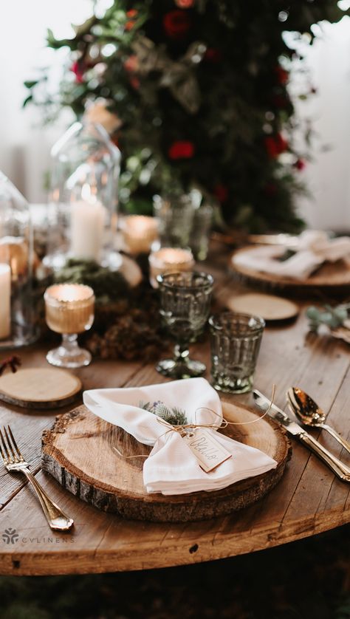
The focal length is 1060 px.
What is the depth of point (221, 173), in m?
2.512
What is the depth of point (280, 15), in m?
2.236
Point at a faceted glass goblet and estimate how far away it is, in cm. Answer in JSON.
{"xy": [184, 318], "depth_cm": 159.5}
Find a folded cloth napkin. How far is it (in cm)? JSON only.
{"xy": [169, 443], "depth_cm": 129.6}
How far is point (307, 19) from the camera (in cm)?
214.0
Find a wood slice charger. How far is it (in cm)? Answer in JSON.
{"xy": [123, 477], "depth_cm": 126.6}
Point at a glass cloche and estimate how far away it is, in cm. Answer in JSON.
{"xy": [83, 197], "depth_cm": 207.7}
